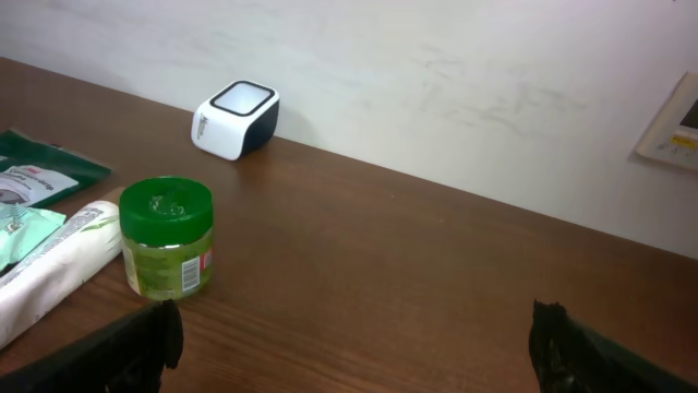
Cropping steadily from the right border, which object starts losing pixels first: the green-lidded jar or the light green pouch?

the green-lidded jar

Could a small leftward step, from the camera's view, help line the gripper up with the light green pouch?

yes

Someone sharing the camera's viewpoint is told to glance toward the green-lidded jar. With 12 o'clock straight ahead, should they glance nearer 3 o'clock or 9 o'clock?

9 o'clock

